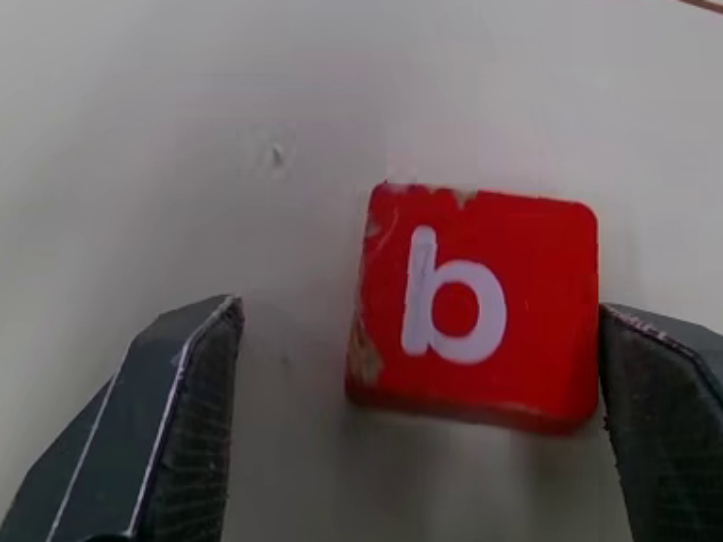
So how far away from us is the point at <289, 252> in this picture?
A: 3.0 inches
B: 4.3 inches
-> B
For this image, determine the depth of the point at <91, 159>.
A: 6.5 inches
B: 4.4 inches
-> B
Measured from the camera, is the point at <355, 344> farther than the point at <493, 157>?
A: Yes
B: No
-> B
The point at <689, 316> or the point at <48, 482>: which one is nearer the camera?
A: the point at <48, 482>
B: the point at <689, 316>
-> A
Say the depth of the point at <121, 182>.
A: 2.9 inches
B: 4.3 inches
C: 6.5 inches
-> B
Please determine how far apart the point at <91, 159> and the point at <289, 252> are.
A: 1.3 inches
B: 2.1 inches
C: 0.8 inches
D: 0.5 inches
-> A
Please estimate how far the point at <48, 482> lies from the point at <355, 344>.
A: 0.2 inches
B: 0.8 inches
C: 1.8 inches
D: 0.4 inches
-> C
